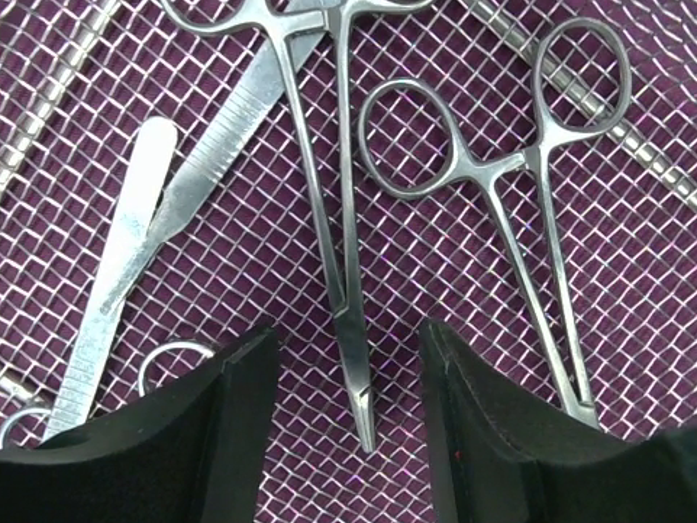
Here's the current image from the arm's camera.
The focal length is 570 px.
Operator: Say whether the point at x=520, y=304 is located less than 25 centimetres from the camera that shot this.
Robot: yes
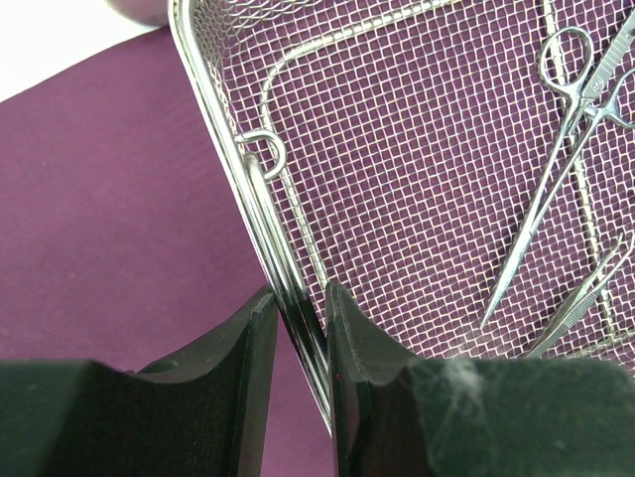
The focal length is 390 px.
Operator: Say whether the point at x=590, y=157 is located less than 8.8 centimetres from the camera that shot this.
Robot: no
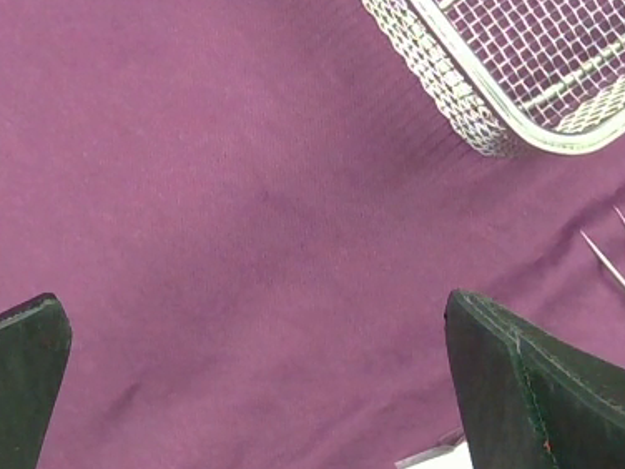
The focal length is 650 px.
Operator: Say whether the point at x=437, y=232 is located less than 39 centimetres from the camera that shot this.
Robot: yes
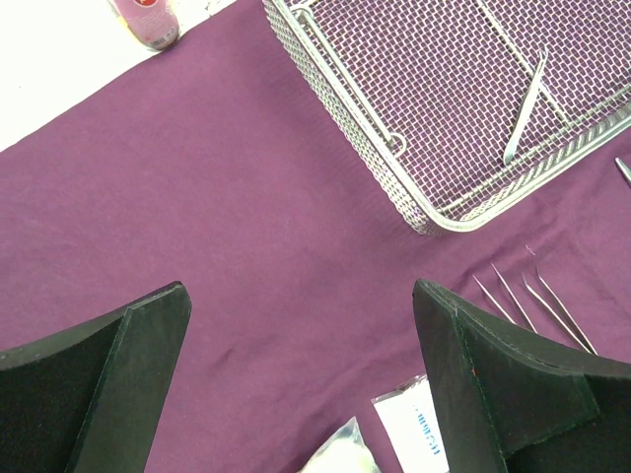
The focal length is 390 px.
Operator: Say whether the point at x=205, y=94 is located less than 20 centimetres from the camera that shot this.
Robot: no
